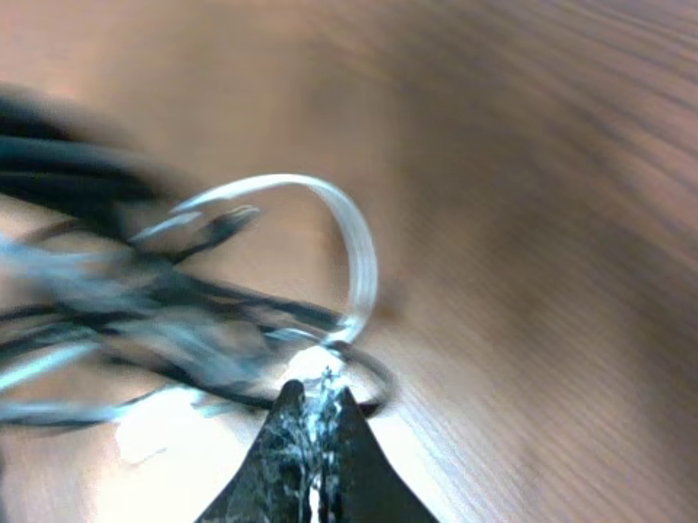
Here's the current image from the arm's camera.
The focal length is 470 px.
**i need the depth for the surface at (198, 223)
A rough figure will do. Reply in plain English.**
The camera's distance to the surface at (198, 223) comes out to 33 cm.

**I need to know which of the surface at (694, 374) and the surface at (291, 191) is farther from the camera. Reply in plain English.**
For the surface at (694, 374) versus the surface at (291, 191), the deeper object is the surface at (291, 191).

**Work out how far the surface at (57, 438) is from the camera's viewpoint. A rough figure will do. Reply in plain English.**
The surface at (57, 438) appears at a camera distance of 31 cm.

